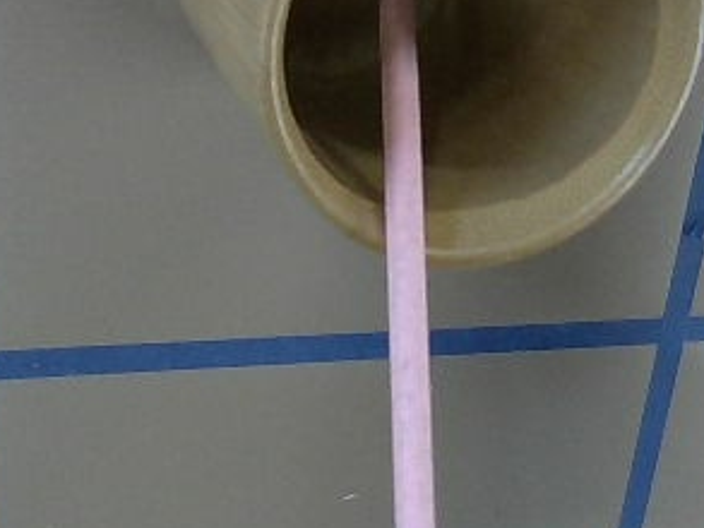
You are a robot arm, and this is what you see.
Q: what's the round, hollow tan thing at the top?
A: it looks like a cup or a similar round container.
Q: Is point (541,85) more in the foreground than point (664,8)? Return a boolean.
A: False
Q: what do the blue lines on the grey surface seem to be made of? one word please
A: tape
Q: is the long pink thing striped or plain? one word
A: plain
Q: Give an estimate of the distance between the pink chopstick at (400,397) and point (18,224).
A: Looks like 0.159 meters.
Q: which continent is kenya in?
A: kenya is in africa.
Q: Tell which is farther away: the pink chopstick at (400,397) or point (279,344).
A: Looks like point (279,344).
